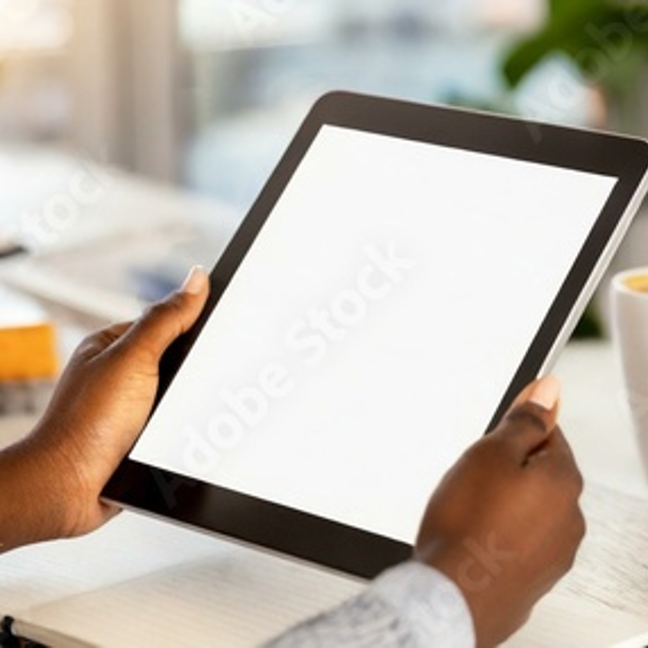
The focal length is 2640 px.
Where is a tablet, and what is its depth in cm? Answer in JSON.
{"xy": [377, 320], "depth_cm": 119.9}
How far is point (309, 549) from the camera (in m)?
1.14
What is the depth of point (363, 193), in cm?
124.0
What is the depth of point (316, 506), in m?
1.15
